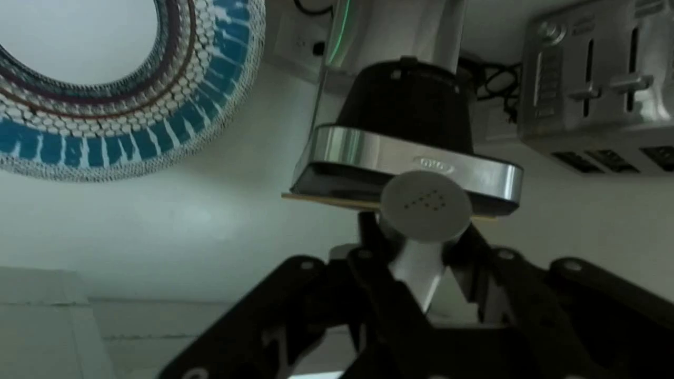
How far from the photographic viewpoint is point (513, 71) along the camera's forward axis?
0.68 metres

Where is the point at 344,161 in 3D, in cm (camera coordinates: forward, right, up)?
(26.7, 0.3, 2.1)

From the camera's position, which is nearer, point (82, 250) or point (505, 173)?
point (505, 173)

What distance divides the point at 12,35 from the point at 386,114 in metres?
0.43

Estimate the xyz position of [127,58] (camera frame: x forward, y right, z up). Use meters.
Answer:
(0.478, -0.262, 0.165)

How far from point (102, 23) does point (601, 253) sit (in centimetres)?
83.1

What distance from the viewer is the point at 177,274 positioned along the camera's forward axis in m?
0.58

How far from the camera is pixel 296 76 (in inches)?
25.67

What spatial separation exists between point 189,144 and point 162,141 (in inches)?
1.25

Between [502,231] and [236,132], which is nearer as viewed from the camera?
[236,132]

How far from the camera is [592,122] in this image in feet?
1.61

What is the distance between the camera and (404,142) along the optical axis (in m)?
0.28

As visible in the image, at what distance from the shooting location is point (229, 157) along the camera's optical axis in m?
0.61

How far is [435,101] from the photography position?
33.0 cm

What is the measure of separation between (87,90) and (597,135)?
2.075 feet

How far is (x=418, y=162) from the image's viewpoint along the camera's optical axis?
0.903ft

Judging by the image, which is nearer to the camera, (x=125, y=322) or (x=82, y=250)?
(x=125, y=322)

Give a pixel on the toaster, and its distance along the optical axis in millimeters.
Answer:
(595, 84), 490 millimeters
